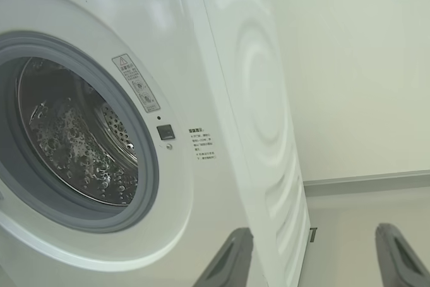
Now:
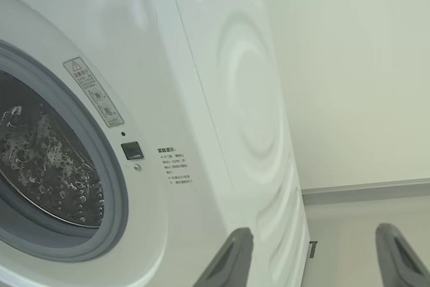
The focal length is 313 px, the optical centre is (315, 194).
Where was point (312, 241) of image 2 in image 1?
[313, 227]
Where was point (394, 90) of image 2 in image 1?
[388, 89]
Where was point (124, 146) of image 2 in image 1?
[159, 128]
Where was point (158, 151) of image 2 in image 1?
[189, 131]
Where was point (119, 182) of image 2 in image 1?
[152, 159]
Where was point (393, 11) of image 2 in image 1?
[387, 16]
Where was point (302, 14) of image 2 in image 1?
[304, 19]
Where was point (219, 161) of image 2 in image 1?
[237, 142]
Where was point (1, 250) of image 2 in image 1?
[39, 223]
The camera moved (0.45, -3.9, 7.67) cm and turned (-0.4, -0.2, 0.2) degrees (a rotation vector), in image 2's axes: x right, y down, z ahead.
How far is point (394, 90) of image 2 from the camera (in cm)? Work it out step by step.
Match in image 1: (388, 89)
Lens distortion: small
Corrected for the turn = (388, 89) rotated by (0.4, 0.2, -0.2) degrees = (389, 86)
Disparity in x = 389 − 394 = -5 px, too small to triangulate
Depth by eye ≈ 90.5 cm
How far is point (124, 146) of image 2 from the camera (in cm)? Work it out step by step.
Match in image 1: (159, 128)
Lens distortion: small
Corrected for the turn = (159, 128) rotated by (0.4, 0.2, -0.2) degrees = (160, 126)
Disparity in x = 160 − 124 = 36 px
Pixels from centre = 160 − 315 = -155 px
Depth = (focal length × move right − pixels from centre × move ahead) / disparity = (313 × 0.45 − (-155) × 7.67) / 36 = (140.85 − (-1188.85)) / 36 = 1329.7 / 36 = 36.9 cm
